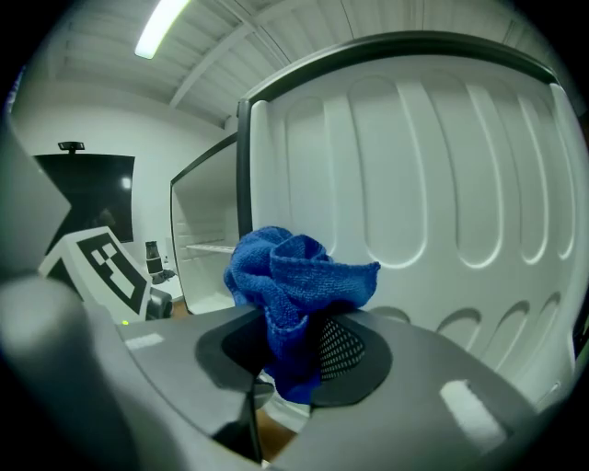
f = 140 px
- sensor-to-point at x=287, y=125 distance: 11.1 cm
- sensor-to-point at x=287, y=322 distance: 6.0 cm
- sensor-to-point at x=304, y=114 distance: 10.2 cm
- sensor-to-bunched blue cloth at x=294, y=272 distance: 6.4 cm
